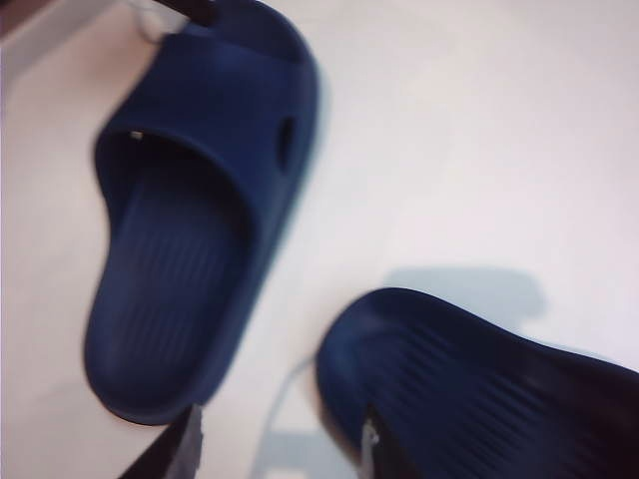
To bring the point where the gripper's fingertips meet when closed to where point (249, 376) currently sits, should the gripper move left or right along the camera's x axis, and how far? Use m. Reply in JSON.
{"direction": "left", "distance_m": 0.037}

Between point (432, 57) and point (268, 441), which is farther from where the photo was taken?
point (432, 57)

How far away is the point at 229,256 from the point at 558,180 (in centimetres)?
20.3

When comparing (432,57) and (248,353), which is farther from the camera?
(432,57)

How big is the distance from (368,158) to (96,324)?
207 millimetres

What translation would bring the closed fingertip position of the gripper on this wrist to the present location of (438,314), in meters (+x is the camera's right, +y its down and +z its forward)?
(0.067, 0.002, 0.135)

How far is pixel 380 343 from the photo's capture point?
234 mm

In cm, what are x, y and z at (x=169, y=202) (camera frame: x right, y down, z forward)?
(-10.6, -2.4, 30.8)

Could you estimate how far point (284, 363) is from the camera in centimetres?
27.1

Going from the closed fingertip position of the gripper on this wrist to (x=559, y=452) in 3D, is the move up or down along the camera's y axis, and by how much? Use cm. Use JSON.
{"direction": "down", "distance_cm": 5.5}

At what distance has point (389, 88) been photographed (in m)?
0.34

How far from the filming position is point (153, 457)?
0.08 meters

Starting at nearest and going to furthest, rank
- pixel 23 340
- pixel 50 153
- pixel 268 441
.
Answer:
pixel 268 441 → pixel 23 340 → pixel 50 153

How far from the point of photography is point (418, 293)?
241 mm

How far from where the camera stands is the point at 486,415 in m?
0.21

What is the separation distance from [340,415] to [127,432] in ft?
0.46

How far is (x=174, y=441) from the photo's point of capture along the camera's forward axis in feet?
0.27

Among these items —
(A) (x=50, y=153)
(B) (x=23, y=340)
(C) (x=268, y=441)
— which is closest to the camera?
(C) (x=268, y=441)

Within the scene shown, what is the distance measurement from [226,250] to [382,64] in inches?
7.36

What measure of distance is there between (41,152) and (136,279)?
0.718 feet

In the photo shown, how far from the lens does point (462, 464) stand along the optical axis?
0.656 feet

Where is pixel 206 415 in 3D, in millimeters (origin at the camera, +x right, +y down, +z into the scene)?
(-71, 106, 271)

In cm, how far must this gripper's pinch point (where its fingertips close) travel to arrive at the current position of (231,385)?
19.3

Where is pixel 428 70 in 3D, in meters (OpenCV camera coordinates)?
(0.075, -0.122, 0.332)

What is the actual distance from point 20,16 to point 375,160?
0.51m

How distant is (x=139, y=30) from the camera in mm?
458

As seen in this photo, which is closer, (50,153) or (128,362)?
(128,362)
